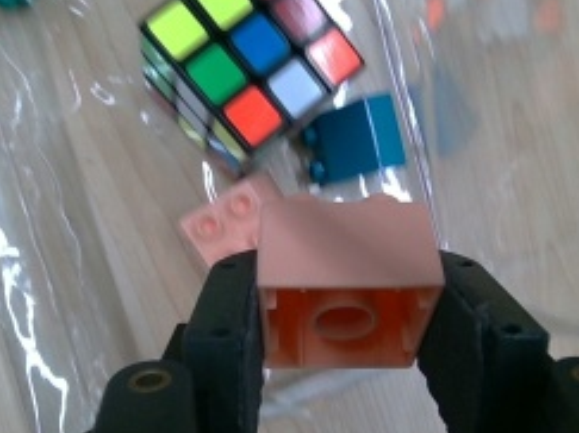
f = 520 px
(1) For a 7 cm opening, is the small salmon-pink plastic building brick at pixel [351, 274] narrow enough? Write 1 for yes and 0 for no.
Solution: 1
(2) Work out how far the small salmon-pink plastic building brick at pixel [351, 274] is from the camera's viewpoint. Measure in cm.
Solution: 9 cm.
